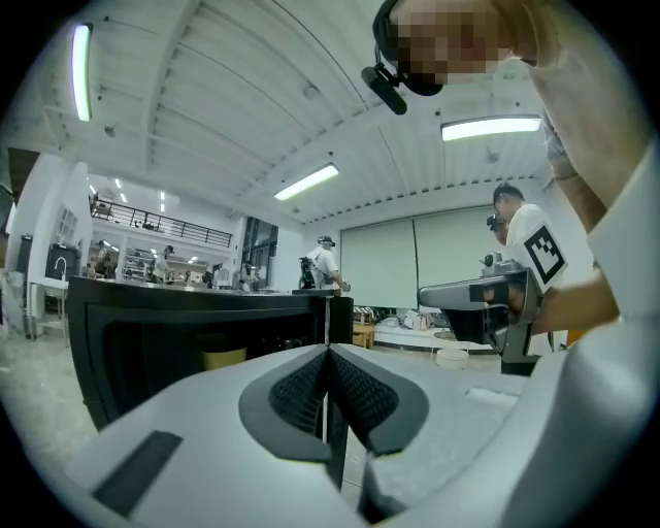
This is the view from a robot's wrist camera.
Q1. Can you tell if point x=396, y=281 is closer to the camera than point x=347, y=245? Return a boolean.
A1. True

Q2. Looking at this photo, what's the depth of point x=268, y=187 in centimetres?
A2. Approximately 266 centimetres.

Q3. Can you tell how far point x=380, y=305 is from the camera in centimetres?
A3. Approximately 313 centimetres.

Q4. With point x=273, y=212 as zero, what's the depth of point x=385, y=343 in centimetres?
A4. Approximately -126 centimetres.

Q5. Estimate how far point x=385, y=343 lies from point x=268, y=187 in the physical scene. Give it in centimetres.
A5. Approximately 356 centimetres.

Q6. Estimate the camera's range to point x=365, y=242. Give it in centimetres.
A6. Approximately 350 centimetres.

